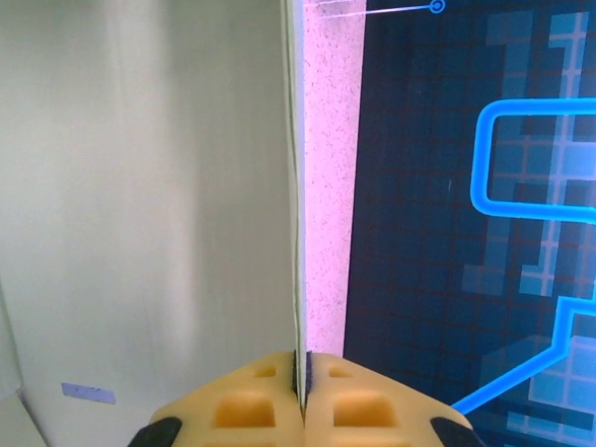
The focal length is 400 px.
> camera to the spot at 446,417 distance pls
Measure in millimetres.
62mm
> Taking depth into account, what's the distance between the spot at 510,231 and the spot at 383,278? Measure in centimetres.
16.1cm
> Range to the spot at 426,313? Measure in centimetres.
50.4cm
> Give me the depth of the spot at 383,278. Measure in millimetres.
519mm
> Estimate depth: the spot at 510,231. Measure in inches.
18.1in
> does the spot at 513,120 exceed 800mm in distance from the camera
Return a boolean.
False
